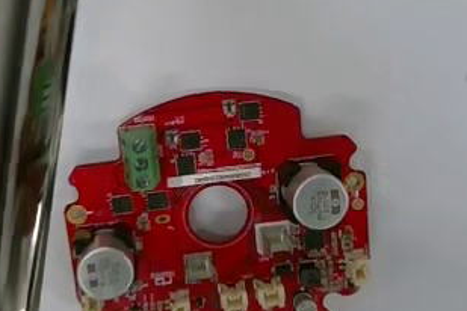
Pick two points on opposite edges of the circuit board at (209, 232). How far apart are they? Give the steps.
Physical size ≈ 9.1 cm
Edge pixels: (69, 237), (366, 228)
Size in pixels = √((366 - 69)² + (237 - 228)²) = 297 px
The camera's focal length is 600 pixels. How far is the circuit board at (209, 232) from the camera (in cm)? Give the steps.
Depth = focal length · physical size / size in pixels = 600 · 9.1 / 297 = 18.4 cm
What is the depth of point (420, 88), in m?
0.178
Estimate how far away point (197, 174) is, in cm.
17.7
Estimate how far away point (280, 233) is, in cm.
18.0
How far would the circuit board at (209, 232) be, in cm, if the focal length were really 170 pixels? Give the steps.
Depth = focal length · physical size / size in pixels = 170 · 9.1 / 297 = 5.2 cm
